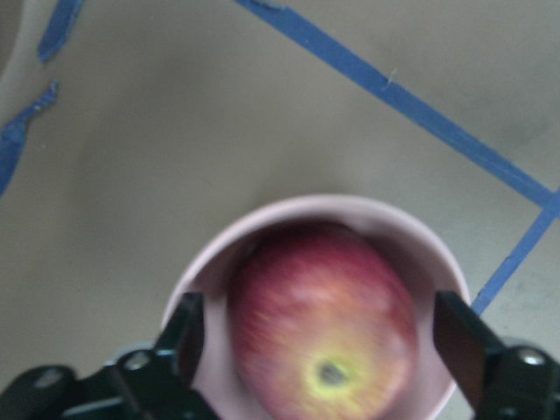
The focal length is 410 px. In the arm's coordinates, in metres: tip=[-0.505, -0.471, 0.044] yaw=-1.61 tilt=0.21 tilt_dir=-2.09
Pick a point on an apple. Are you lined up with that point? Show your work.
Apple: at (321, 310)
Where the gripper would land: (316, 307)
Error right in the image ≈ -0.001 m
Error up in the image ≈ 0.008 m
Image right, in the arm's axes = (cos(yaw), sin(yaw)) = (cos(-1.61), sin(-1.61)) = (-0.039, -0.999)
Image up, in the arm's axes = (-sin(yaw), cos(yaw)) = (0.999, -0.039)
Move = error right * image right + error up * image up = -0.001 * (-0.039, -0.999) + 0.008 * (0.999, -0.039) = (0.008, 0.001) m
New position = tip + move = (-0.505, -0.471) + (0.008, 0.001) = (-0.497, -0.470) m
Length of the move = sqrt(0.008^2 + 0.001^2) = 0.008 m
Lined up (within 0.02 m)? 0.008 < 0.02, so yes
